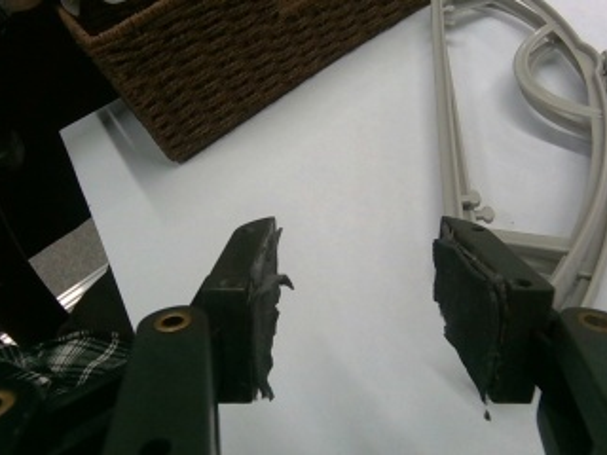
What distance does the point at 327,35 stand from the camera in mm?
398

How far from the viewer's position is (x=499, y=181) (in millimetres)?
254

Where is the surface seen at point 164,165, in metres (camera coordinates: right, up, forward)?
(-0.133, 0.059, 0.400)

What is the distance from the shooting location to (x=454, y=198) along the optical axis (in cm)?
23.5

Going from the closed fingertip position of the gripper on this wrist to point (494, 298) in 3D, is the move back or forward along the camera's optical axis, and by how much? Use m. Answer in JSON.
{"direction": "back", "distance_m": 0.038}

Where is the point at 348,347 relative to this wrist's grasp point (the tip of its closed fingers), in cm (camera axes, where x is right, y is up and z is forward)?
(1.0, -5.8, 10.7)

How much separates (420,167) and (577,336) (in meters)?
0.234

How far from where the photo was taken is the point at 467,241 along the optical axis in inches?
3.51

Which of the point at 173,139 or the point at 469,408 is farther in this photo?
the point at 173,139

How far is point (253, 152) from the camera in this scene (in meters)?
0.365

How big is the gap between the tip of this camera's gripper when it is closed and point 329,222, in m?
0.170

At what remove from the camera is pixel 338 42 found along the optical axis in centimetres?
40.8

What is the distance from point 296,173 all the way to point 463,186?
0.441 feet

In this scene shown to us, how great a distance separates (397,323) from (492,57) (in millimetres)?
253

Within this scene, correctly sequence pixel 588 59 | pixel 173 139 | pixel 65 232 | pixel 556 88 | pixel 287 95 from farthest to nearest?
pixel 65 232, pixel 287 95, pixel 173 139, pixel 556 88, pixel 588 59

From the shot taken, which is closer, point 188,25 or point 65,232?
point 188,25

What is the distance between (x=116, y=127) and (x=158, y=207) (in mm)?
182

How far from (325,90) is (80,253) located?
1.373m

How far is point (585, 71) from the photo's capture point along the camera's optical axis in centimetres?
26.3

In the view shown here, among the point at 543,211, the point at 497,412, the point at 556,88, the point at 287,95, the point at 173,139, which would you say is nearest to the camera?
the point at 497,412

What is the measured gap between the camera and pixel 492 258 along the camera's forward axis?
0.081 m

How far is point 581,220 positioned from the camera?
197 millimetres

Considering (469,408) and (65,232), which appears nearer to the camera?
(469,408)

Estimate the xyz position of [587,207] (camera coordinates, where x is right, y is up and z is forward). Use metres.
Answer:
(0.143, 0.010, 0.200)

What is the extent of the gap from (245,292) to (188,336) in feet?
0.041

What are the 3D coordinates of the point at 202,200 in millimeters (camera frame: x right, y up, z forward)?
(-84, 23, 346)

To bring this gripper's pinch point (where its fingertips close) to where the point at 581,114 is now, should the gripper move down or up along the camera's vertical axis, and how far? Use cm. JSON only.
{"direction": "up", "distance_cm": 7.4}
